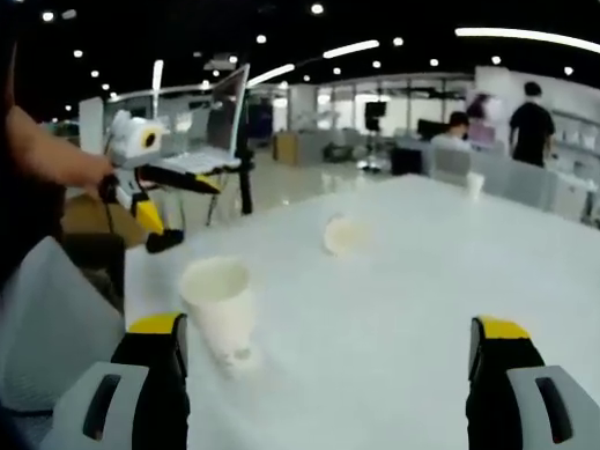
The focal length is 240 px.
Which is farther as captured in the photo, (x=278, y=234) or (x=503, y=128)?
(x=503, y=128)

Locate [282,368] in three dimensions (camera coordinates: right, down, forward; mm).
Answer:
(-22, 156, 234)

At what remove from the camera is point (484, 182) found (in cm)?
82.0

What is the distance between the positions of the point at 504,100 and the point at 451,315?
3.27 m

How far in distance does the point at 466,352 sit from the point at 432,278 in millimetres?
163

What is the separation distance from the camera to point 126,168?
0.28 meters

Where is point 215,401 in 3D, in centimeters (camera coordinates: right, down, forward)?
(-9.0, 17.9, 18.9)

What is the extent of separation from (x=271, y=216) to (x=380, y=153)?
16.884 ft

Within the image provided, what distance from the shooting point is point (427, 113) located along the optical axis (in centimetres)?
460.8

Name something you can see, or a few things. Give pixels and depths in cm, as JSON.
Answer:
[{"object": "upright cup", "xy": [220, 305], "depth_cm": 18.2}]

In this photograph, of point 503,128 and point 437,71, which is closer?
point 503,128

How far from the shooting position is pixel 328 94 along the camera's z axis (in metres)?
5.34

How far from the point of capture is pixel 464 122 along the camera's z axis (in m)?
1.70

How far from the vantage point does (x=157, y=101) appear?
191.21 inches

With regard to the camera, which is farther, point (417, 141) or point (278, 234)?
point (417, 141)

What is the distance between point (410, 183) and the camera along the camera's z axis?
94.9 cm

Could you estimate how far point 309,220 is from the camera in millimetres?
615

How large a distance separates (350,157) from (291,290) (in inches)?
216.40
